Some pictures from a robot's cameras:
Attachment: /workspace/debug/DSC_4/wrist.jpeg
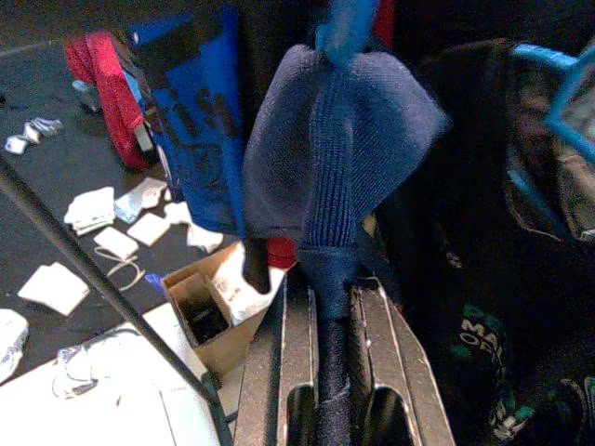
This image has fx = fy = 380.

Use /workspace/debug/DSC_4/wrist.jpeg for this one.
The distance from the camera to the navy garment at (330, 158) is 0.09 meters.
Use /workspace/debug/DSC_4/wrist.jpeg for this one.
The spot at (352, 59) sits 0.09 meters from the camera.
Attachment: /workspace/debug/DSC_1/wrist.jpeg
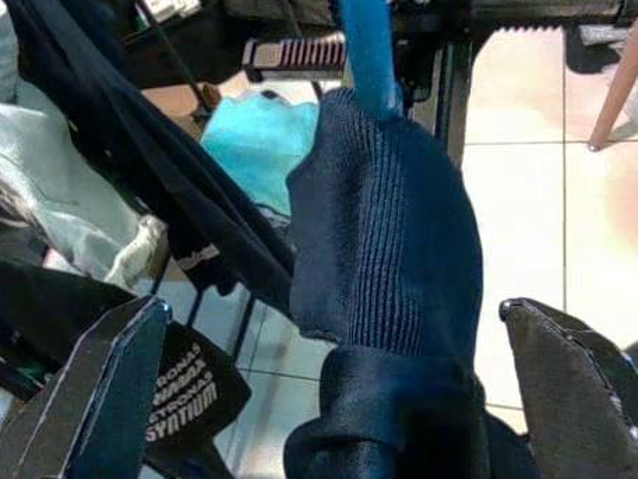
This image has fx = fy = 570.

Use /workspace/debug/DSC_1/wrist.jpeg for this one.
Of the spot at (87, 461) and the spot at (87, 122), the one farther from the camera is the spot at (87, 122).
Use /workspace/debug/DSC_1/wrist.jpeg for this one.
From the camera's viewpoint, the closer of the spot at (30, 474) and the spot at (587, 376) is the spot at (30, 474).
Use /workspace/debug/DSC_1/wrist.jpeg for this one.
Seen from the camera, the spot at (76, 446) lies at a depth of 0.07 meters.
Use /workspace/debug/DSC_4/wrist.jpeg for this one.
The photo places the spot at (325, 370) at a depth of 0.08 meters.
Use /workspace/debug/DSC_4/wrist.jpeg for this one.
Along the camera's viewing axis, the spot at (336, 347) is 0.08 meters out.
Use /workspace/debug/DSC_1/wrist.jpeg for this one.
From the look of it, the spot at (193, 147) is 0.54 meters from the camera.
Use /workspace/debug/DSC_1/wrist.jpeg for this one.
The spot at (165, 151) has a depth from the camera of 0.51 meters.
